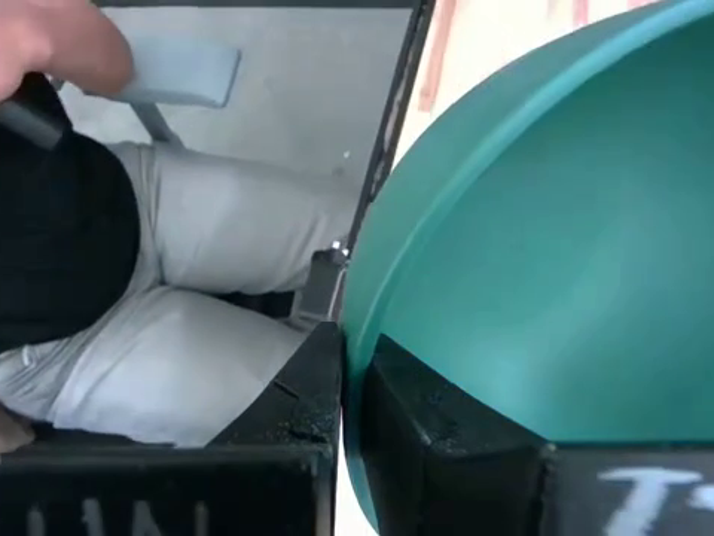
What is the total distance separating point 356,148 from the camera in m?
1.202

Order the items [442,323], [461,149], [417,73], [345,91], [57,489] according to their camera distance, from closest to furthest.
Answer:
[57,489] < [461,149] < [442,323] < [417,73] < [345,91]

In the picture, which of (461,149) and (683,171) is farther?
(683,171)

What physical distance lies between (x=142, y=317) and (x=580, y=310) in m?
0.587

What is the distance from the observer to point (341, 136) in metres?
1.226

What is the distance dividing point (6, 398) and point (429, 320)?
0.674 metres

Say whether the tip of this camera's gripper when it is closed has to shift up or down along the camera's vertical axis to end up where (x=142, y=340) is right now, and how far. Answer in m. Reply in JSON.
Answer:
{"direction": "down", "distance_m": 0.075}

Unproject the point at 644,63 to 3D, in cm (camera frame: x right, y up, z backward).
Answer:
(6.3, 4.5, -11.3)

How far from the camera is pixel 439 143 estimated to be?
3.79 inches

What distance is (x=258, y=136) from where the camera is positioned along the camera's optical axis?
1.293 m

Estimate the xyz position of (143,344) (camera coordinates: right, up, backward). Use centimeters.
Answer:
(-27.7, -10.0, -60.6)

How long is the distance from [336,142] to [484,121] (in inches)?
46.33

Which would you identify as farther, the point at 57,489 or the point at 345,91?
the point at 345,91

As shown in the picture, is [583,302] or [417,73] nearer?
[583,302]

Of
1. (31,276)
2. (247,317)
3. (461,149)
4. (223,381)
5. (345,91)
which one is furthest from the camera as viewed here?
(345,91)

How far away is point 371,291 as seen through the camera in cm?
9.0

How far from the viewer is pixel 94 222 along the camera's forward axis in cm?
57.2

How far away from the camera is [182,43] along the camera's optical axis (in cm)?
65.0

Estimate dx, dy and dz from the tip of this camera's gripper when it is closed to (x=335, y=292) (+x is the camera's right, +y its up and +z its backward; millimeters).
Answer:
(-16, 1, -237)

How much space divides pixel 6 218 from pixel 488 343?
1.770 ft

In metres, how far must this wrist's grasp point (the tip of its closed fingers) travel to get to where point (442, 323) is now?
0.036

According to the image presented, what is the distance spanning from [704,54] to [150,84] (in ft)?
2.211

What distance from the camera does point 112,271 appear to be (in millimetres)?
599

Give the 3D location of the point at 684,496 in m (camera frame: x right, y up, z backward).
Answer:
(0.025, -0.017, -0.039)

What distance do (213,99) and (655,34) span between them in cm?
60.9

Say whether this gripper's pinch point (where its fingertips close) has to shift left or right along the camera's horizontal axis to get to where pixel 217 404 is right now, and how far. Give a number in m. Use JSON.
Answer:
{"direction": "left", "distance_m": 0.176}

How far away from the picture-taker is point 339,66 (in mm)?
1297
